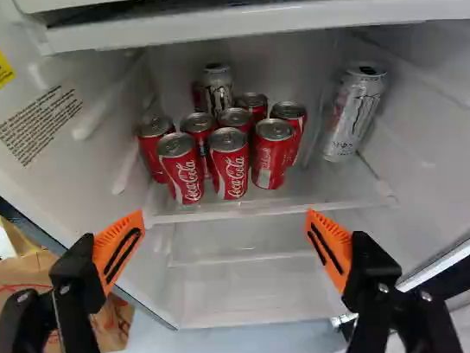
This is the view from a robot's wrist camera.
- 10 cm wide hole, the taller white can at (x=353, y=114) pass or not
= Yes
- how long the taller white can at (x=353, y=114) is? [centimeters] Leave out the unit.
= 16
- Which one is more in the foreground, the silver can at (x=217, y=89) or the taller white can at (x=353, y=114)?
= taller white can
